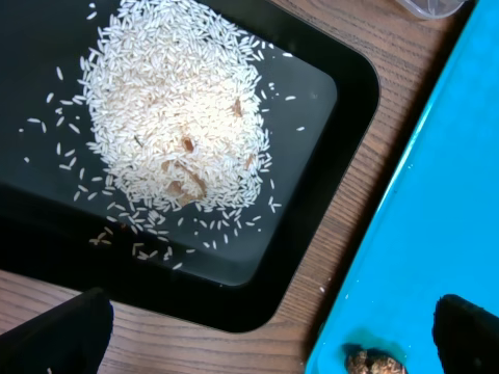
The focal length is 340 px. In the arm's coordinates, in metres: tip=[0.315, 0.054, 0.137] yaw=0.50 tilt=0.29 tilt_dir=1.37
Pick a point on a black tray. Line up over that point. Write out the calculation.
Black tray: pixel (18, 228)
Going straight down, the gripper lands at: (234, 189)
Offset right in the picture: about -0.135 m
Offset up in the picture: about -0.020 m
Picture right, in the arm's axes = (cos(yaw), sin(yaw)) = (cos(0.50), sin(0.50)) = (0.878, 0.479)
Picture up, in the arm's axes = (-sin(yaw), cos(yaw)) = (-0.479, 0.878)
Move = offset right * picture right + offset up * picture up = -0.135 * (0.878, 0.479) + (-0.020) * (-0.479, 0.878) = (-0.109, -0.082) m
Goal = tip + move = (0.315, 0.054) + (-0.109, -0.082) = (0.206, -0.028) m
Length of the move = sqrt((-0.109)^2 + (-0.082)^2) = 0.136 m
Lined up to begin with (within 0.02 m)? 0.136 >= 0.02, so no
